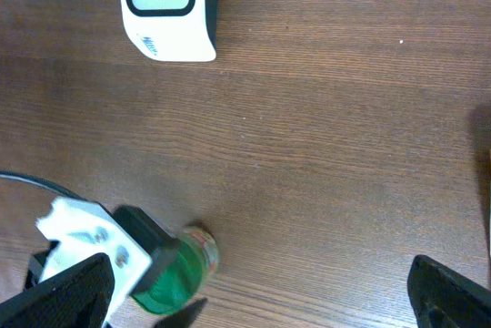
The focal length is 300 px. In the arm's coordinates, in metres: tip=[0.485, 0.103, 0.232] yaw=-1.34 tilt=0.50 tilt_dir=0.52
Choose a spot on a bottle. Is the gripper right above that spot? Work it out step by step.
Bottle: pixel (164, 300)
Going straight down, the gripper lands at: (291, 205)
Error right in the image: about -0.106 m
Error up in the image: about -0.076 m
Image right, in the arm's axes = (cos(yaw), sin(yaw)) = (cos(-1.34), sin(-1.34)) = (0.229, -0.973)
Image up, in the arm's axes = (-sin(yaw), cos(yaw)) = (0.973, 0.229)
Move = error right * image right + error up * image up = -0.106 * (0.229, -0.973) + (-0.076) * (0.973, 0.229) = (-0.098, 0.086) m
Goal = tip + move = (0.485, 0.103) + (-0.098, 0.086) = (0.387, 0.189) m
Length of the move = sqrt((-0.098)^2 + 0.086^2) = 0.130 m
Lined up (within 0.02 m)? 0.130 >= 0.02, so no
